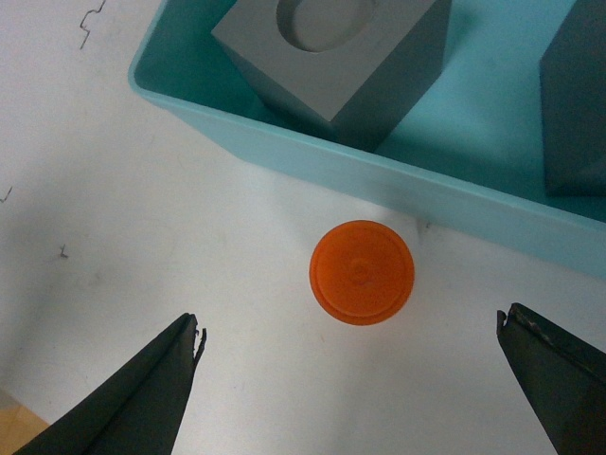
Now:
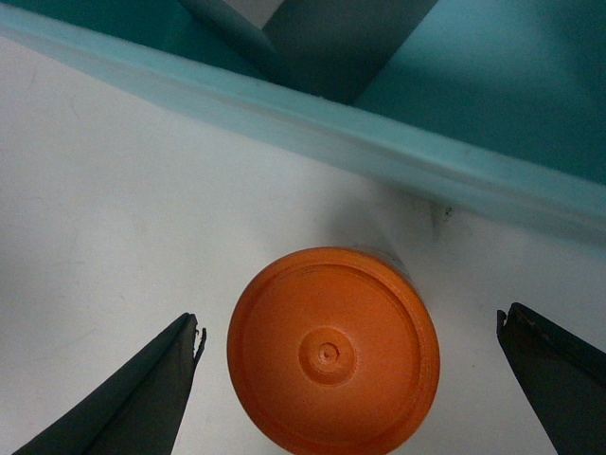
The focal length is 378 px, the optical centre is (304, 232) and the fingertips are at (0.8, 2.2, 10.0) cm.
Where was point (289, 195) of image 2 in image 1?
[324, 216]
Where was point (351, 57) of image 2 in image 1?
[369, 133]
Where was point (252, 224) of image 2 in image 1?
[299, 235]
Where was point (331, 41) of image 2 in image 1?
[360, 124]
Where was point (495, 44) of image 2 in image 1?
[452, 128]
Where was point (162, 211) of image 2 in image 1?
[238, 227]
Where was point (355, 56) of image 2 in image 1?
[370, 132]
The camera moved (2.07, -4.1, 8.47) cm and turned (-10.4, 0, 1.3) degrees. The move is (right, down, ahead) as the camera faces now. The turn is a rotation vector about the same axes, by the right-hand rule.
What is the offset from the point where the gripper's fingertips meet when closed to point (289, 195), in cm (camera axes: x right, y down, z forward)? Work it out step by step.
Same point in image 1: (324, 216)
Lens distortion: small
Corrected for the turn = (324, 216) rotated by (10.4, 0, -1.3) degrees = (323, 145)
Parallax in y = 145 - 195 = -50 px
Pixels from centre = 145 - 232 = -87 px
Depth = (focal length * move down - pixels from centre * move ahead) / parallax = (378 * (-4.1) - (-87) * 8.47) / (-50) = (-1549.8 - (-736.89)) / (-50) = -812.91 / (-50) = 16.3 cm
Right of the camera = (x - centre x) * depth / focal length = (289 - 304) * 16.3 / 378 = -0.6 cm
Down from the camera = (y - centre y) * depth / focal length = (195 - 232) * 16.3 / 378 = -1.6 cm
From the fingertips = (right, down, depth) - fingertips = (-0.6, -1.6, 16.3) - (0.8, 2.2, 10.0) = (-1.4, -3.8, 6.3) cm
Between the fingers? no
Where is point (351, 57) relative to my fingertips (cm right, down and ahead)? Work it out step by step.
Same point in image 1: (369, 133)
Lens distortion: small
Corrected for the turn = (369, 133) rotated by (10.4, 0, -1.3) degrees = (370, 54)
Parallax in x = 370 - 351 = 19 px
Pixels from centre = 370 - 304 = 66 px
Depth = (focal length * move right - pixels from centre * move ahead) / parallax = (378 * 2.07 - 66 * 8.47) / 19 = (782.46 - 559.02) / 19 = 223.44 / 19 = 11.8 cm
Right of the camera = (x - centre x) * depth / focal length = (351 - 304) * 11.8 / 378 = 1.5 cm
Down from the camera = (y - centre y) * depth / focal length = (57 - 232) * 11.8 / 378 = -5.5 cm
From the fingertips = (right, down, depth) - fingertips = (1.5, -5.5, 11.8) - (0.8, 2.2, 10.0) = (0.7, -7.7, 1.8) cm
Between the fingers? no
